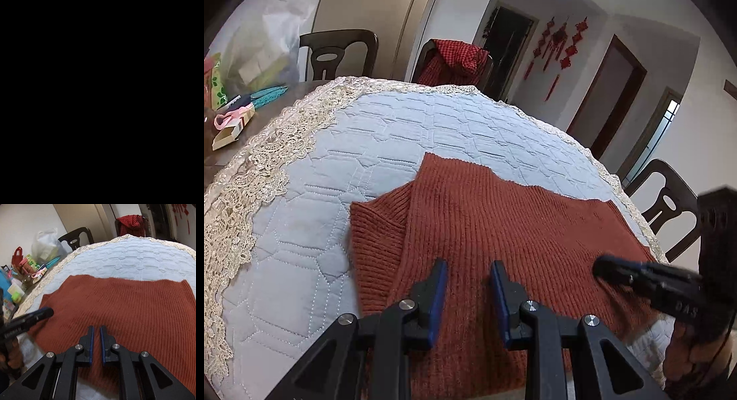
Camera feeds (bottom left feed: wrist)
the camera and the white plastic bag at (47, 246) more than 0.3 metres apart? yes
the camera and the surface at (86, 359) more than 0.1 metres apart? no
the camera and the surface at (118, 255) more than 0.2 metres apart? yes
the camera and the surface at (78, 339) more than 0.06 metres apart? yes
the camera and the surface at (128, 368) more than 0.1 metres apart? no
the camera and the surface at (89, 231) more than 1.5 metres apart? no
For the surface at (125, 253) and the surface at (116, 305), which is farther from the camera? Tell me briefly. The surface at (125, 253), I'd say.
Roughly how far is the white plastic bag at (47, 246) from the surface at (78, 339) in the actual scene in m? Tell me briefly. 0.889 metres or so.
